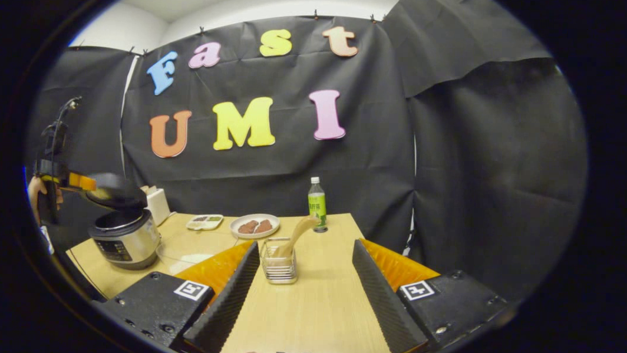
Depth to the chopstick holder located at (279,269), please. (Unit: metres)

about 0.388 m

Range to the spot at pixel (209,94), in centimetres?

about 90.6 cm

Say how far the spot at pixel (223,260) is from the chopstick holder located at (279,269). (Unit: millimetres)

about 331 mm

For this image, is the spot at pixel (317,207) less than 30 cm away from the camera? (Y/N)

N

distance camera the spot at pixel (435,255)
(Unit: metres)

about 0.785 m

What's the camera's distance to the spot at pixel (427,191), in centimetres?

about 87.0 cm

